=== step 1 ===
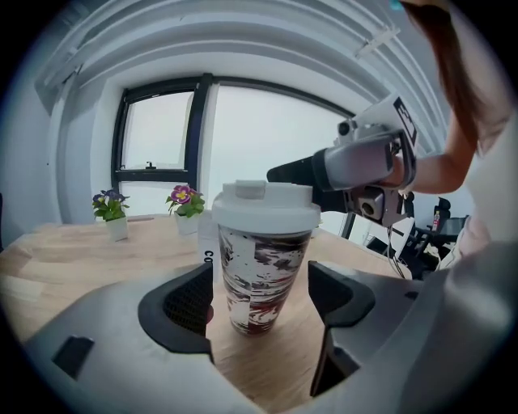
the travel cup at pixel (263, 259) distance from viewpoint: 2.8 inches
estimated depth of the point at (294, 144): 39.9 inches
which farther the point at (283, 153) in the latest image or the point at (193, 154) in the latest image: The point at (283, 153) in the latest image
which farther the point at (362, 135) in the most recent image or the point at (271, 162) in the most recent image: The point at (271, 162) in the most recent image
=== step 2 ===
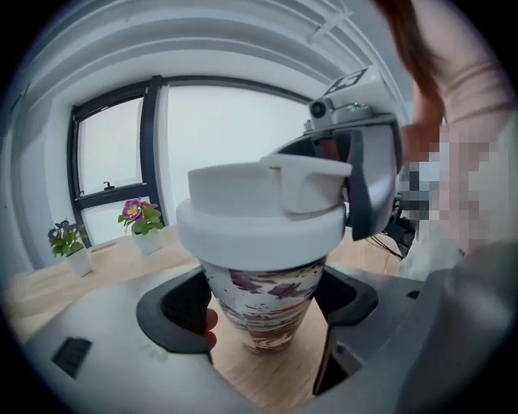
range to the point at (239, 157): 38.7 inches
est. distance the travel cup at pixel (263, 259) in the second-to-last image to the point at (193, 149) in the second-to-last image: 40.2 inches
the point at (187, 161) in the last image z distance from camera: 32.9 inches
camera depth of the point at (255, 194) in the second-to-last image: 2.8 inches
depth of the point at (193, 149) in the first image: 32.2 inches
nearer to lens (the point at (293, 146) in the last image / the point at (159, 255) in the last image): The point at (293, 146) in the last image
